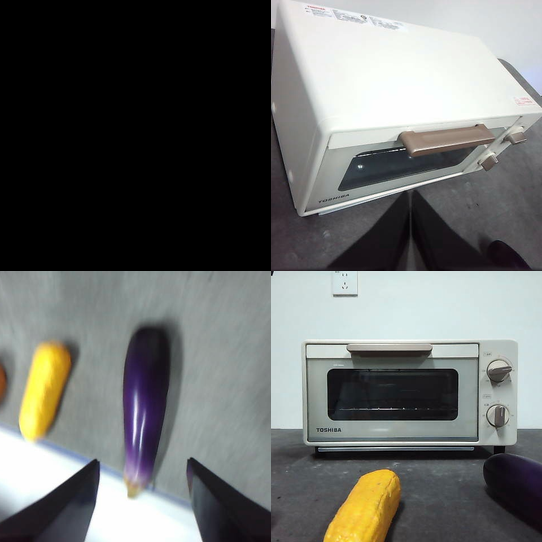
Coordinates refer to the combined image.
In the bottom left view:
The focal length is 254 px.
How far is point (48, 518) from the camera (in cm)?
7.3
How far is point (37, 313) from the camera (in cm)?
37.7
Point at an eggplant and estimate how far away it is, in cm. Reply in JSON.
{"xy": [145, 407], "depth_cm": 25.6}
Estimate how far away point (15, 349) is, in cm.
39.3
